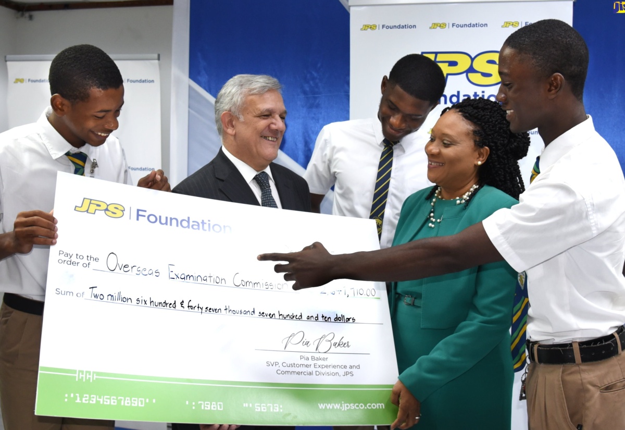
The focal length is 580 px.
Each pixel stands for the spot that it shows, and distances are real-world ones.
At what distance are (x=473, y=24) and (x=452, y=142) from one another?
2.03 meters

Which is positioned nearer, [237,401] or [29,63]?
[237,401]

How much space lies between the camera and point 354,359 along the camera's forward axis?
2127 mm

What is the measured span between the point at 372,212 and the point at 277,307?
1207 mm

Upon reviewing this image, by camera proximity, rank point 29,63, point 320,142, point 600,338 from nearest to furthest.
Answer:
1. point 600,338
2. point 320,142
3. point 29,63

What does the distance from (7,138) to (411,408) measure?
6.15ft

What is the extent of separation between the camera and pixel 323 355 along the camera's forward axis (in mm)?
2102

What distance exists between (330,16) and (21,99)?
295cm

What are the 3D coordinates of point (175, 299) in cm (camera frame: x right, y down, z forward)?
(-47, 29, 199)

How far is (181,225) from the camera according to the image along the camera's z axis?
2.10m

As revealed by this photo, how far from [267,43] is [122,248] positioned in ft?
10.7

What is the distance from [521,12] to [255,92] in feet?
7.63

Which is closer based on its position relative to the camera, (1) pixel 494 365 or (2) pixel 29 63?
(1) pixel 494 365

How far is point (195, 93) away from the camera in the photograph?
4.78 meters

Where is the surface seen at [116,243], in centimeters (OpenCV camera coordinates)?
(-67, 10, 199)

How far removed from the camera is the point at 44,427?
7.59ft

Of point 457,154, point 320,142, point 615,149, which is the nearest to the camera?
point 457,154

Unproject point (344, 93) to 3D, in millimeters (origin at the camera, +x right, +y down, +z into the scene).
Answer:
(265, -1004, 4797)

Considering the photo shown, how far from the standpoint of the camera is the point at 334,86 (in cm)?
479

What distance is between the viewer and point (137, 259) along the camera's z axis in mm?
2004

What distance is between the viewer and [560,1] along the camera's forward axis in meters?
3.88

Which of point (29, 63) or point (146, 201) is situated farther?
point (29, 63)

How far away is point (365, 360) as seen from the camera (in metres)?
2.13
